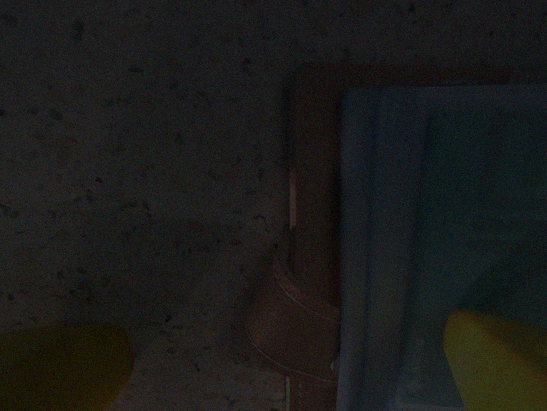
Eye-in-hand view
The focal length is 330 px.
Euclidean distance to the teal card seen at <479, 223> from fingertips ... 2.4 inches
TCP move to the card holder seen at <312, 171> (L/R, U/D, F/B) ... Right by 0.3 inches, up by 1.7 inches and forward by 0.4 inches
